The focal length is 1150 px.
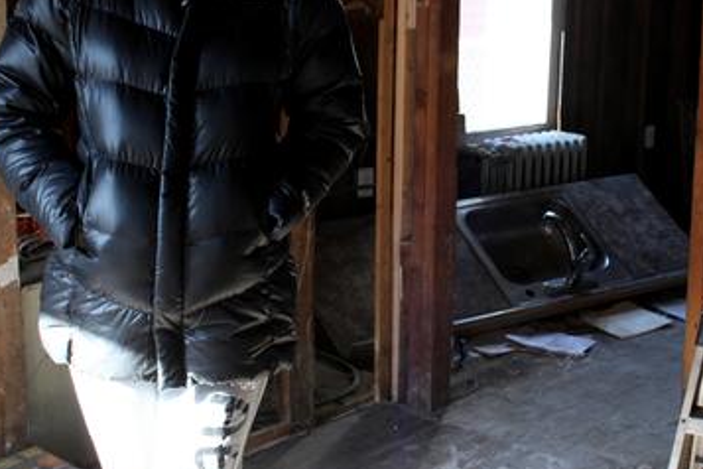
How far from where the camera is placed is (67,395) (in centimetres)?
321

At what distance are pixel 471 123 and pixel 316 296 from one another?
1402 millimetres

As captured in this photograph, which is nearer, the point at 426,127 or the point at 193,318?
the point at 193,318

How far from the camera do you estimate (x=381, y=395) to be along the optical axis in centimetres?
378

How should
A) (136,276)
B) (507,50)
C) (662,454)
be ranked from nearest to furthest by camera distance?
(136,276), (662,454), (507,50)

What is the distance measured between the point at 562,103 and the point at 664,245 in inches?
33.5

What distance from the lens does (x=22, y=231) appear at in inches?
128

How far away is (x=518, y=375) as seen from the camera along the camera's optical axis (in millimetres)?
4032

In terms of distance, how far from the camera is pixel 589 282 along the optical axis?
15.6 ft

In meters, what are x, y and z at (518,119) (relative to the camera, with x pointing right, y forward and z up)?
(0.79, 5.39, 0.54)

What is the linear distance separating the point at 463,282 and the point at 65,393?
1.78 meters

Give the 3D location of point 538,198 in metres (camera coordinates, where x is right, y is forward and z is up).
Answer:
(0.82, 5.03, 0.16)

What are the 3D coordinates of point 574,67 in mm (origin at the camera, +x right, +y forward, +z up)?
(1066, 5428, 796)

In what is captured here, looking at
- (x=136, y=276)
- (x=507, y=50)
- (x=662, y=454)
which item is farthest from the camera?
(x=507, y=50)

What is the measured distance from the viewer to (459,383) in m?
3.95

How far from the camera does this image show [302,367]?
3.53 m

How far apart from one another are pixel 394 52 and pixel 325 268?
1.07m

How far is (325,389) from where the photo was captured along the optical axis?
3856 mm

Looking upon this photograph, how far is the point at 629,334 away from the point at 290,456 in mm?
1648

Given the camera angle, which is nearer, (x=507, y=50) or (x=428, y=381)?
(x=428, y=381)

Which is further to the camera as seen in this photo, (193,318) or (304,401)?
(304,401)

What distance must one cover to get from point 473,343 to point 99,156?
2.57 meters

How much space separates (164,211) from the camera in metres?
1.89
